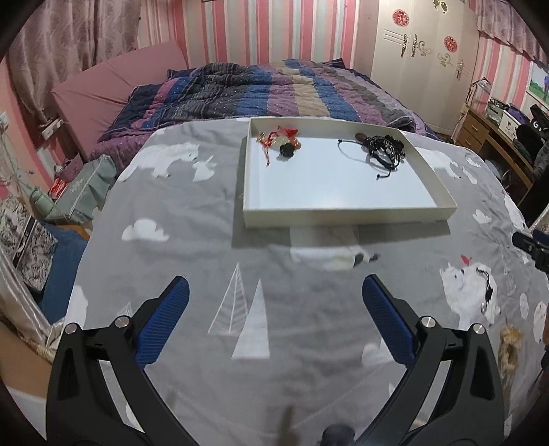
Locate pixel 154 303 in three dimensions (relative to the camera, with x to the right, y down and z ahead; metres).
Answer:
(-0.053, 0.037, 0.077)

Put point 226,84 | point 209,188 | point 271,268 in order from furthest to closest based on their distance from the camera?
point 226,84 → point 209,188 → point 271,268

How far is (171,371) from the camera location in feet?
0.48

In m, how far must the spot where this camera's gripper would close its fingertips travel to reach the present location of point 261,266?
0.10

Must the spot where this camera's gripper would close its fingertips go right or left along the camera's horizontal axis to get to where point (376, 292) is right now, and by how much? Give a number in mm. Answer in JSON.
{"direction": "right", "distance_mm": 50}

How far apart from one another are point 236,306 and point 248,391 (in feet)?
0.29

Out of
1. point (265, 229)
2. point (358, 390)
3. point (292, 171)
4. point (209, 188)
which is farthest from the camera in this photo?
point (292, 171)

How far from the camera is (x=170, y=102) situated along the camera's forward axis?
116.2 cm

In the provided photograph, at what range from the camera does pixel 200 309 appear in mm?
190

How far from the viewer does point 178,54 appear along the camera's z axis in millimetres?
1845

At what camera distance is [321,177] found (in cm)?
31.7

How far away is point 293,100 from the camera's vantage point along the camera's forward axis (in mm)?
1076

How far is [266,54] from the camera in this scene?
2.07 m

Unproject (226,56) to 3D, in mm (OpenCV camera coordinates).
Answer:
(-596, -2061, 2057)

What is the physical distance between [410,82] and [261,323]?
2.76 m

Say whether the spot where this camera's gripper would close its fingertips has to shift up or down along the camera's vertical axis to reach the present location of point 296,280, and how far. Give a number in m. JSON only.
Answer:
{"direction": "down", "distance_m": 0.029}

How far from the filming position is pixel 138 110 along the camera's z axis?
3.547ft

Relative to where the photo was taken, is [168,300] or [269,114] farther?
[269,114]

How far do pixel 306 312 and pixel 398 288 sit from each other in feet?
0.37

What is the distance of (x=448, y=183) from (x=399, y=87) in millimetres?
2297

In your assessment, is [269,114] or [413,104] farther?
[413,104]

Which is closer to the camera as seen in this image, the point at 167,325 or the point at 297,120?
the point at 167,325

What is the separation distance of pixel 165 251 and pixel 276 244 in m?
0.13

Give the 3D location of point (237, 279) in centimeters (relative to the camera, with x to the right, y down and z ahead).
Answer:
(-3.8, 6.3, 21.4)

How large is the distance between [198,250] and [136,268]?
0.276ft

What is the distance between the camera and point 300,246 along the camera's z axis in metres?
0.24

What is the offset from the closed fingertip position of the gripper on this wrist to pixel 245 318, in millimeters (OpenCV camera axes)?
(-28, 62, 57)
